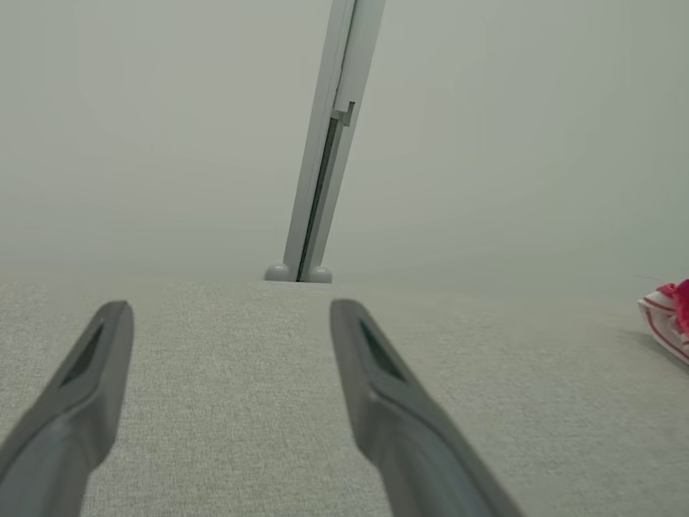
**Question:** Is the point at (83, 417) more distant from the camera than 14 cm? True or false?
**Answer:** False.

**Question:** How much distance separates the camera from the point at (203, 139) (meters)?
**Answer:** 0.681 m.

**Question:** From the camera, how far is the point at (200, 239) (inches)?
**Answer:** 29.1 in.

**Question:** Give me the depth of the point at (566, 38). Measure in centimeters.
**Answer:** 79.8 cm.

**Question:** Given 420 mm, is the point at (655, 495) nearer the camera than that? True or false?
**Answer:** True.

